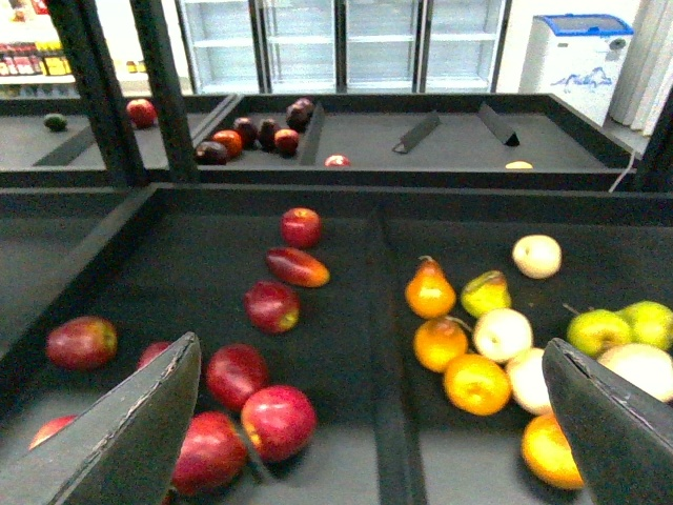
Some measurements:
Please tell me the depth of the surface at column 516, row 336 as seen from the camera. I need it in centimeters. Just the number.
56.4

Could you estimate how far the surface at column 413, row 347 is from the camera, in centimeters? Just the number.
61.1

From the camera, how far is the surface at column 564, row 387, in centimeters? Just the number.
9.1

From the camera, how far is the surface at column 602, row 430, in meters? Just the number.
0.080

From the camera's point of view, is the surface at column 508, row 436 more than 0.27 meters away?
Yep.

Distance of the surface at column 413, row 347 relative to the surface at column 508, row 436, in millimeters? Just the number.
168

